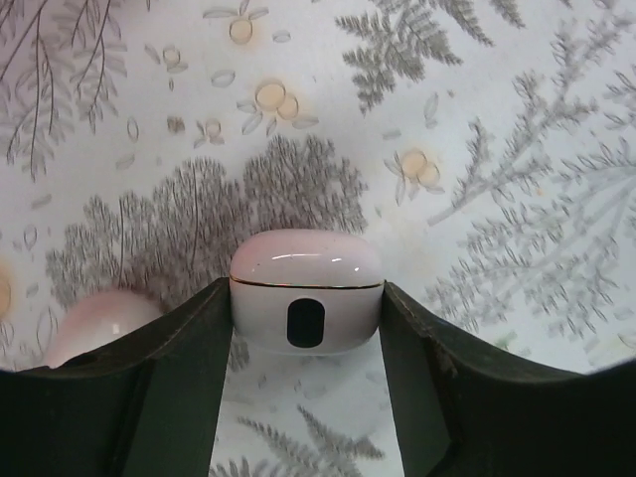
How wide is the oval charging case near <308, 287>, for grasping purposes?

5.1 centimeters

